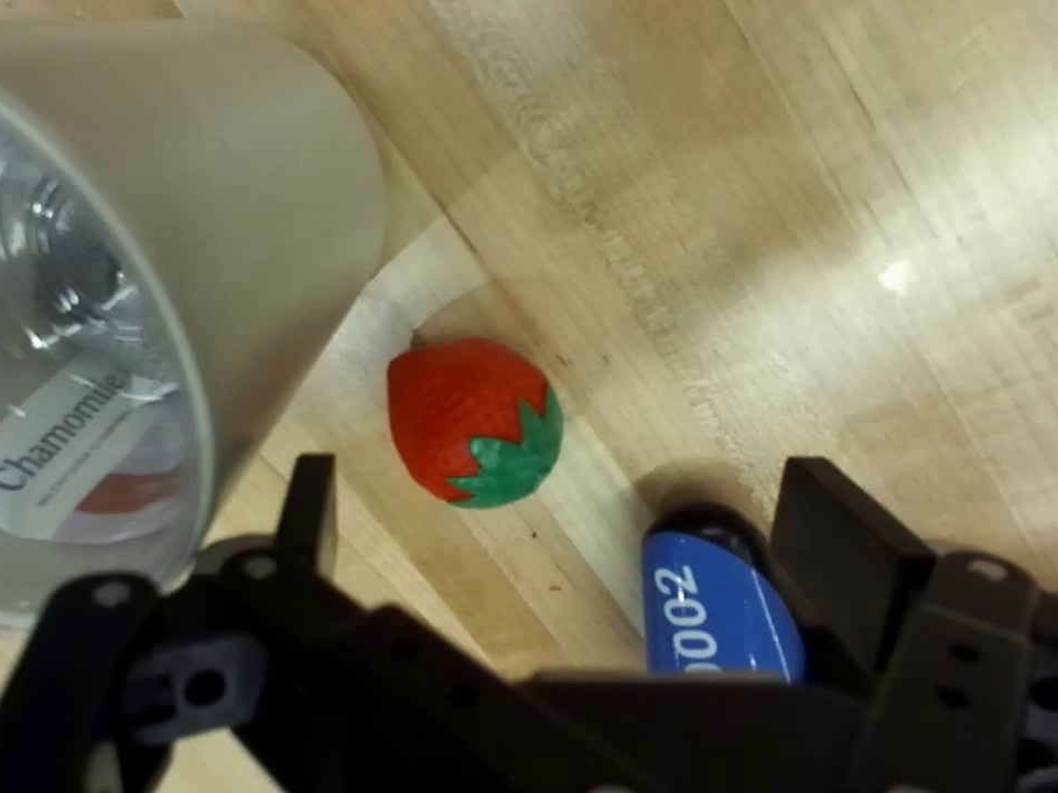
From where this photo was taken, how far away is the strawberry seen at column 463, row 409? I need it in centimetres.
Its depth is about 19.8 cm.
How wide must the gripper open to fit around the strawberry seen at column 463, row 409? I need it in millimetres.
Close to 44 mm.
